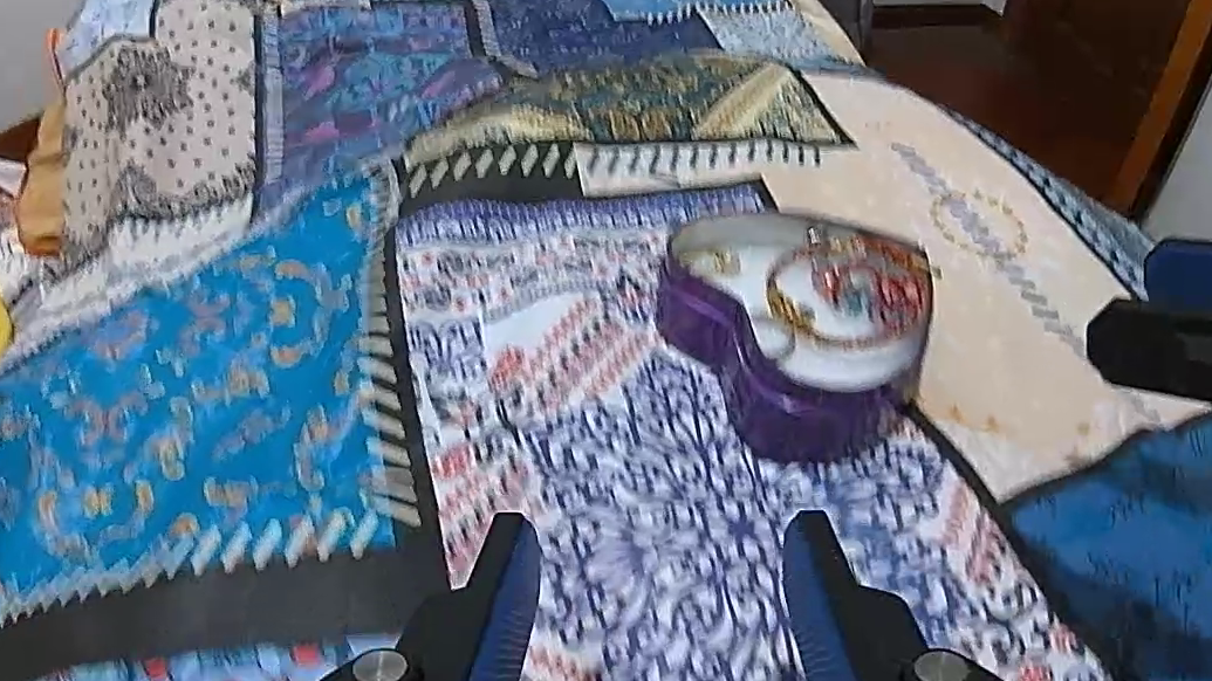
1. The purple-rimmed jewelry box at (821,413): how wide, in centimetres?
9.1 cm.
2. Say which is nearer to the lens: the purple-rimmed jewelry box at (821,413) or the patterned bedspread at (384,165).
The purple-rimmed jewelry box.
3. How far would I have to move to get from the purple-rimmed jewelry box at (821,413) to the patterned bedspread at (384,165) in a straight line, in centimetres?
24.0 cm.
